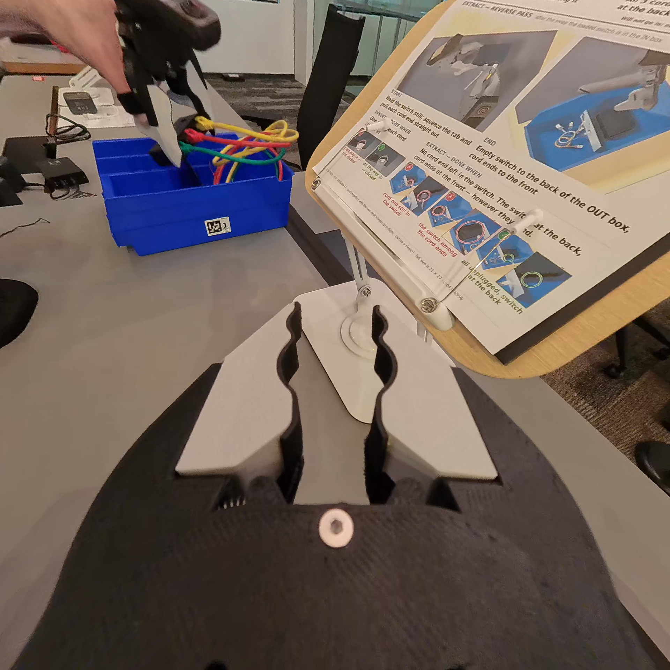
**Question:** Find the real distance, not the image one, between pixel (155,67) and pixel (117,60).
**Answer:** 4.3 centimeters.

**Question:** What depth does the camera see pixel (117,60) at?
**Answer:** 32.8 centimeters.

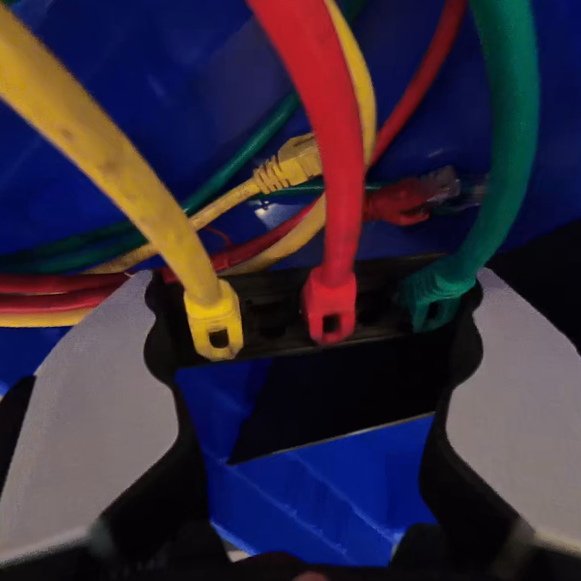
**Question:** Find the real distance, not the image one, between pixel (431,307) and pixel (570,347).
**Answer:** 3.5 centimeters.

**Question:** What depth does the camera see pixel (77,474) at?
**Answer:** 6.8 centimeters.

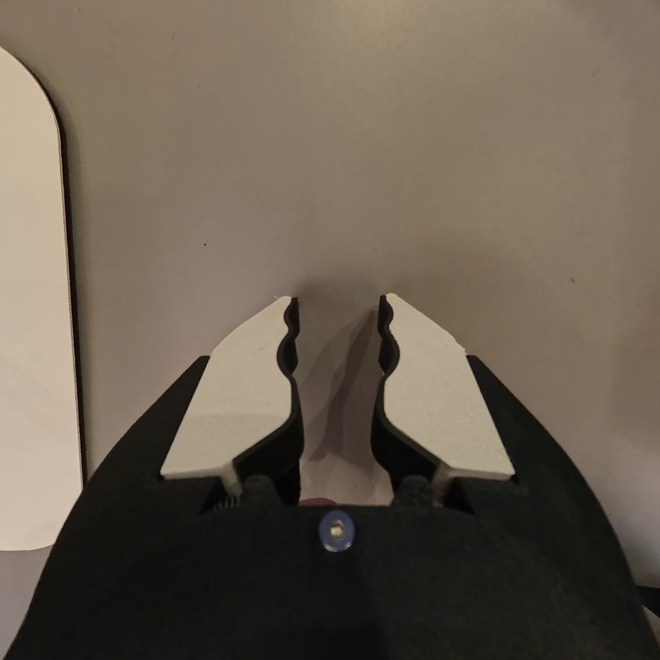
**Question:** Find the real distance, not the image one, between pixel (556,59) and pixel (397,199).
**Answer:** 9.2 centimeters.

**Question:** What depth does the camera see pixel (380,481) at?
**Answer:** 17.9 centimeters.

